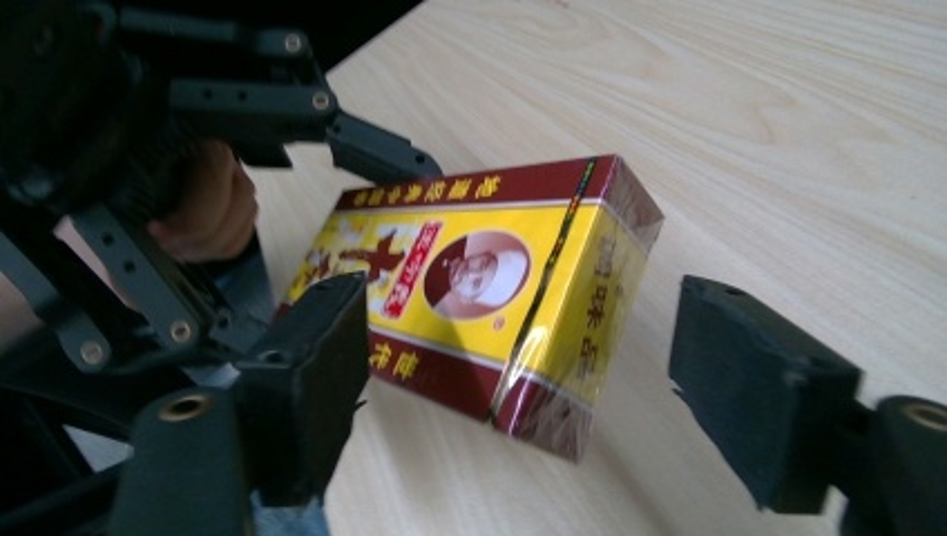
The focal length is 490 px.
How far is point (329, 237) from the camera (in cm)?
17.0
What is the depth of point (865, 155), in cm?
18.1
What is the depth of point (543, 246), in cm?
10.3
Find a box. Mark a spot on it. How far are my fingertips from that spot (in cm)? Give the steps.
Where the fingertips would meet: at (511, 296), depth ≈ 11.2 cm
Box: at (501, 251), depth ≈ 11.1 cm
Forward = object depth - fingertip depth = 11.1 - 11.2 = -0.1 cm
Right of the fingertips ≈ -0.2 cm
Down from the fingertips ≈ -1.0 cm
Total distance = √(forward² + right² + down²) = √((-0.1)² + (-0.2)² + (-1.0)²) = 1.0 cm
